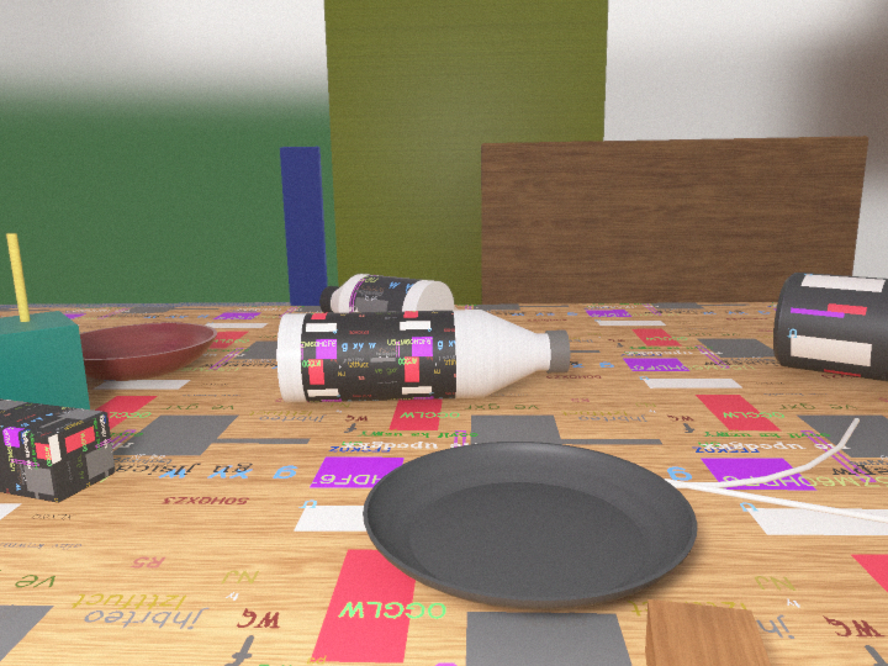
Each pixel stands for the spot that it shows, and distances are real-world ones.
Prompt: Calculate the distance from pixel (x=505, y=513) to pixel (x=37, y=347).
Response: 30.2 centimetres.

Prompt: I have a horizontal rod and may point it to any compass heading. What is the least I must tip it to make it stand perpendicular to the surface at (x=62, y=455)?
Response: 0 deg.

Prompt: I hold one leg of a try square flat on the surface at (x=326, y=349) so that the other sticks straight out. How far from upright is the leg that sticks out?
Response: 66 deg.

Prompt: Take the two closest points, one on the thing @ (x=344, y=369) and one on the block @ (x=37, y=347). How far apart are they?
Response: 11.9 centimetres.

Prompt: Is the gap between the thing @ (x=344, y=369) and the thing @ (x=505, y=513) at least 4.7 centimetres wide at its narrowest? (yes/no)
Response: Yes.

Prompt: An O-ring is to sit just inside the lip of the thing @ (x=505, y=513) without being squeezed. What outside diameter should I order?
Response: 13.2 centimetres.

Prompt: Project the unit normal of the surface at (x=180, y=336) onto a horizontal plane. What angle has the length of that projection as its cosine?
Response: 42 deg.

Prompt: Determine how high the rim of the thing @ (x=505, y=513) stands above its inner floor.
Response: 1.4 centimetres.

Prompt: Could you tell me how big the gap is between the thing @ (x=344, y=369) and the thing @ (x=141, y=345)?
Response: 8.6 centimetres.

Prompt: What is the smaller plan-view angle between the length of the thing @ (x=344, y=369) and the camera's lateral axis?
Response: 2 deg.

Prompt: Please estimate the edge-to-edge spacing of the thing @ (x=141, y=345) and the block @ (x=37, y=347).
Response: 1.5 centimetres.

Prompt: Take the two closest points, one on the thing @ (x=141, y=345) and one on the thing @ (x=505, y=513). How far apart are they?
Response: 26.5 centimetres.

